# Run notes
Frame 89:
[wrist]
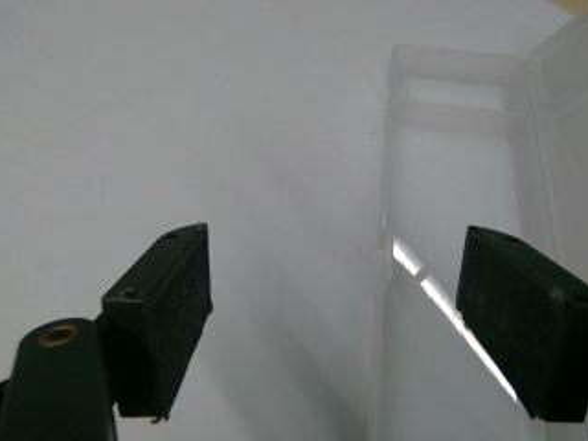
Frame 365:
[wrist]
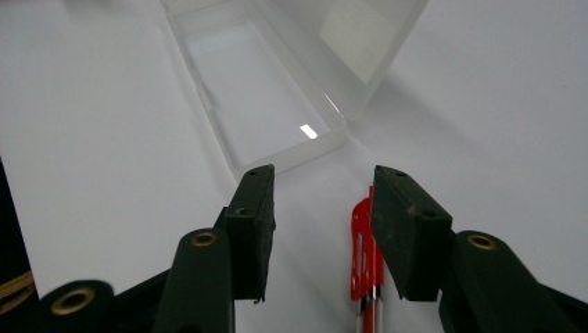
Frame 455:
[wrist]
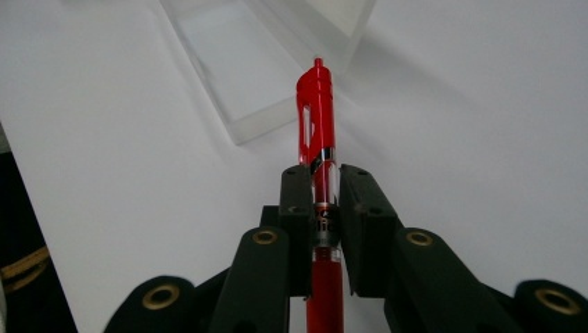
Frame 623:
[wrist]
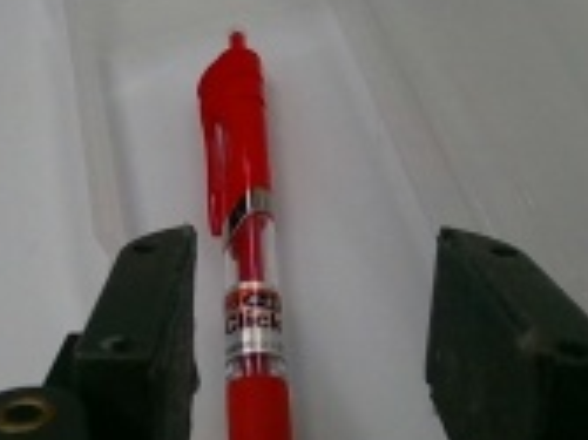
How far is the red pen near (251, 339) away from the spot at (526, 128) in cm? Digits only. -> 8.5
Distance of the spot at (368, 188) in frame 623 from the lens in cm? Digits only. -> 17.6
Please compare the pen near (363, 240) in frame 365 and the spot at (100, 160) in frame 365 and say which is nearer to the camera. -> pen near (363, 240) in frame 365
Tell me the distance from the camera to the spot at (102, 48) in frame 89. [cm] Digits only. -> 25.3
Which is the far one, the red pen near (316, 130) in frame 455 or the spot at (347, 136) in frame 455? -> spot at (347, 136) in frame 455
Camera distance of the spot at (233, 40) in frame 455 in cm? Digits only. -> 24.3
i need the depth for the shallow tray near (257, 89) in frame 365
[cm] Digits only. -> 22.1
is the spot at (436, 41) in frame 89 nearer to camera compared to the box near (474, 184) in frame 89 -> no
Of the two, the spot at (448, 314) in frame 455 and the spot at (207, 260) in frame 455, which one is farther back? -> spot at (207, 260) in frame 455
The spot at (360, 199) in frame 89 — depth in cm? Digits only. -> 19.9
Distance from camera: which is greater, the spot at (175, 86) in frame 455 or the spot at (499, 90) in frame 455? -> spot at (175, 86) in frame 455
